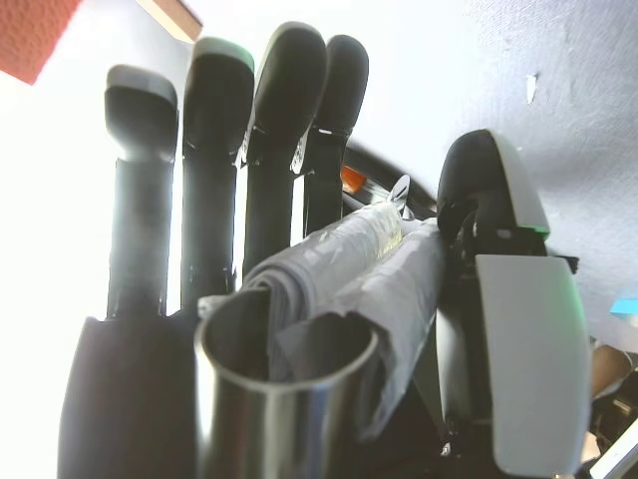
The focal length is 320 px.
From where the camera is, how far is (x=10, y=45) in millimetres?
102

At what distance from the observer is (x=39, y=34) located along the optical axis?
108 millimetres

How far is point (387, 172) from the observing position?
0.325 m

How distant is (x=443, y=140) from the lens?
208mm
